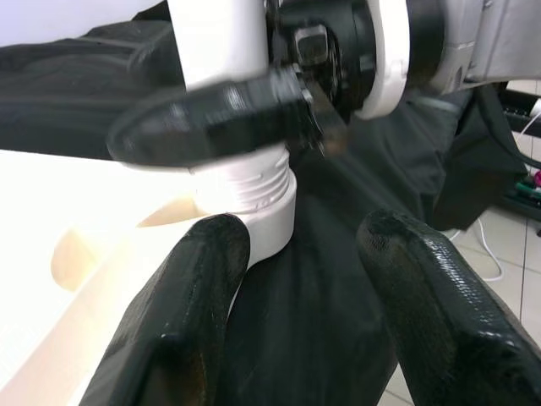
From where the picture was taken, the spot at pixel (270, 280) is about 171 millimeters away.
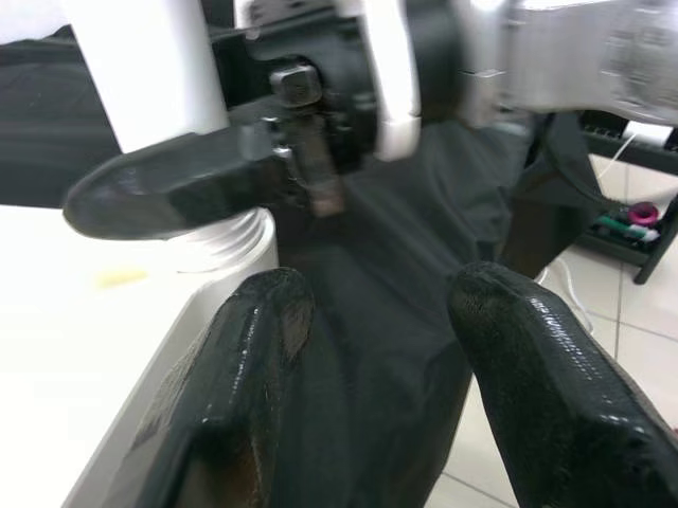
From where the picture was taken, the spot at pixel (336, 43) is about 124 millimeters away.
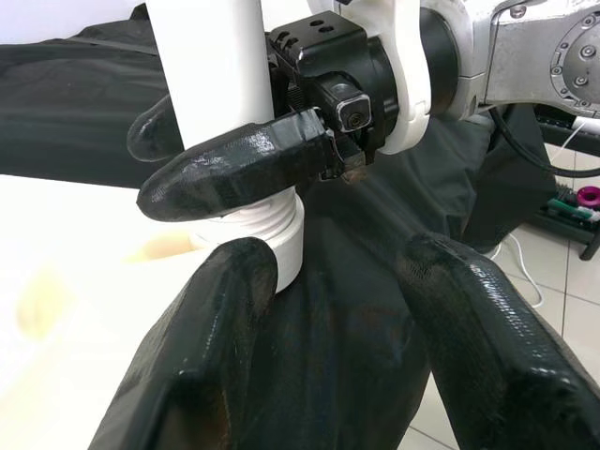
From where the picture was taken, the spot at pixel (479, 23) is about 148 millimeters away.
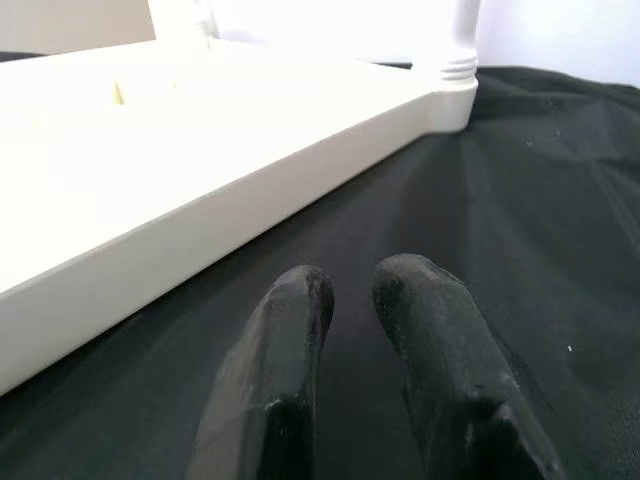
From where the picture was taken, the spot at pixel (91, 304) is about 118 millimeters away.
